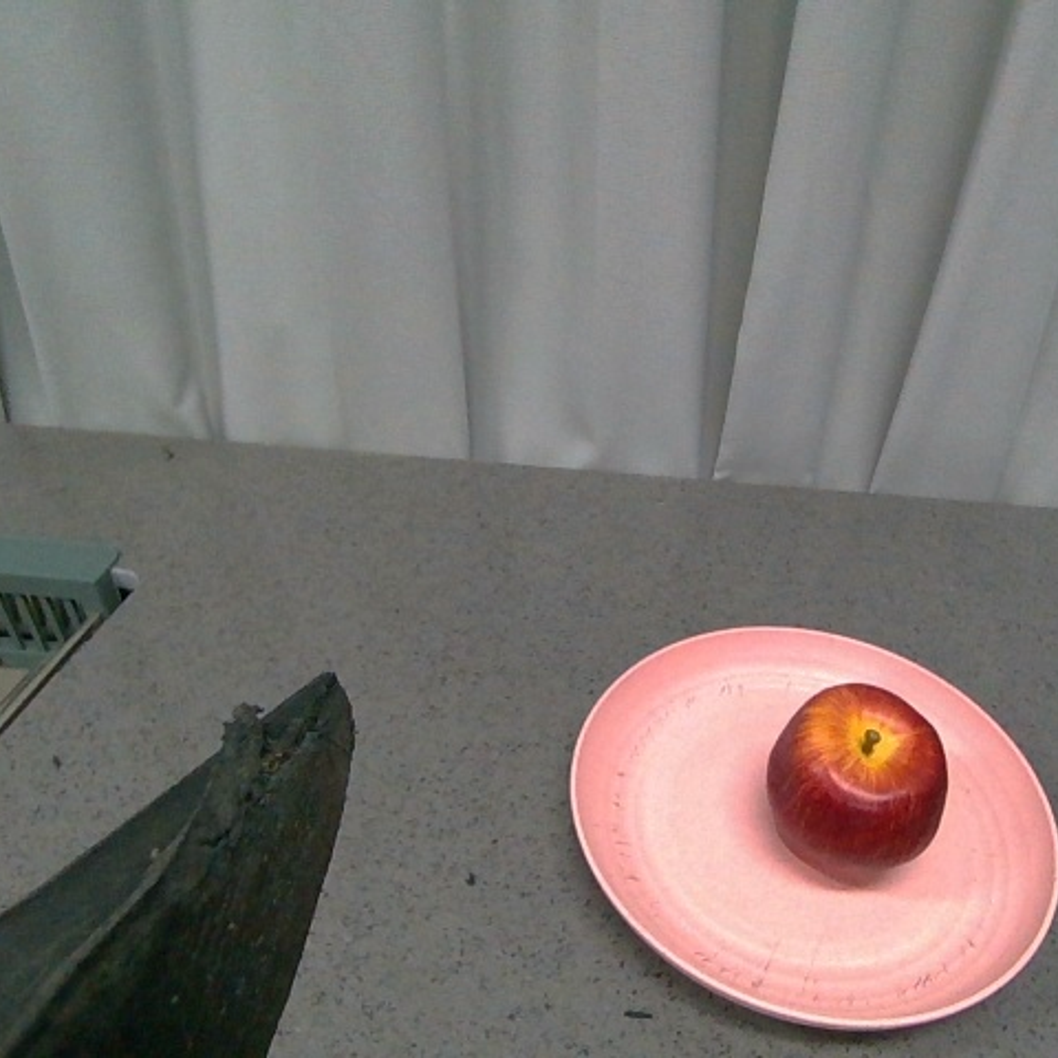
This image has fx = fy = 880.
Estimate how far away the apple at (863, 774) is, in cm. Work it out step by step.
Real span ≈ 8.2 cm
Opposite edges: (805, 862), (909, 707)
Apparent span = √((909 - 805)² + (862 - 707)²) = 187 px
Distance from the camera = focal length · real span / apparent span = 880 · 8.2 / 187 = 38.6 cm
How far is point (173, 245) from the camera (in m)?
0.681
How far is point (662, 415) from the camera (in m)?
0.697
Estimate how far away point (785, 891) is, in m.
0.398
